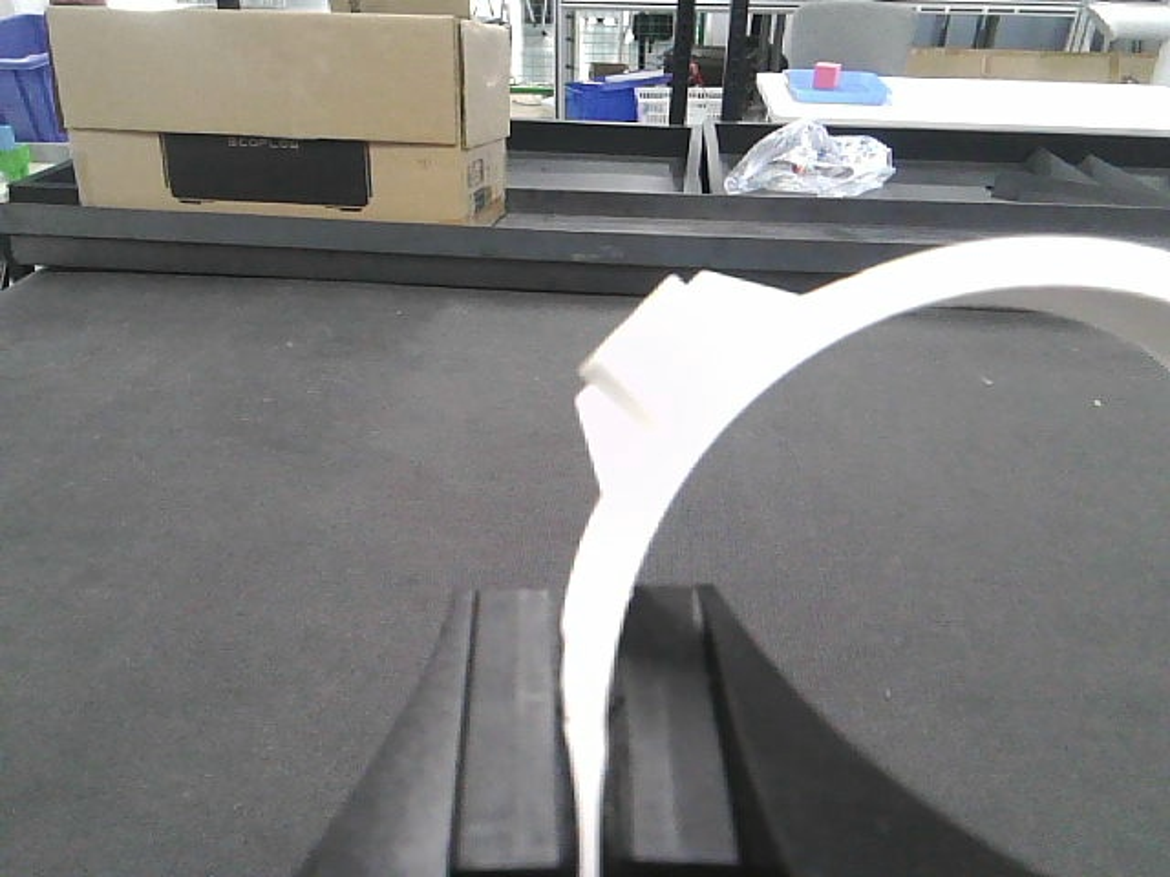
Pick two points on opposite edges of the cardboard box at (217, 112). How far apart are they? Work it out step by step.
Real span ~ 51.0 cm
Endpoints: (62, 109), (506, 120)
Span in the image = sqrt((506 - 62)**2 + (120 - 109)**2) = 444 px
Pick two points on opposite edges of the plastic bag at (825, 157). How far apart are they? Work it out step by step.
Real span ~ 27.6 cm
Endpoints: (744, 155), (890, 160)
Span in the image = sqrt((890 - 744)**2 + (160 - 155)**2) = 146 px
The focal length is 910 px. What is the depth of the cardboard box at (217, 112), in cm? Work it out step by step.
Depth = focal length * real span / span in the image = 910 * 51.0 / 444 = 104.5 cm
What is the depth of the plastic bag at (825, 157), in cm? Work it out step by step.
Depth = focal length * real span / span in the image = 910 * 27.6 / 146 = 172.0 cm
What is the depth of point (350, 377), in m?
0.880
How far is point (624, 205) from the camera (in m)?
1.254
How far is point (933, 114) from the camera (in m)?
2.240
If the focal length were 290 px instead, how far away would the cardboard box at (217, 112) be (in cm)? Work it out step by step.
Depth = focal length * real span / span in the image = 290 * 51.0 / 444 = 33.3 cm
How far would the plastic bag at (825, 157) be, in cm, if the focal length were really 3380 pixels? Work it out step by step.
Depth = focal length * real span / span in the image = 3380 * 27.6 / 146 = 639.0 cm
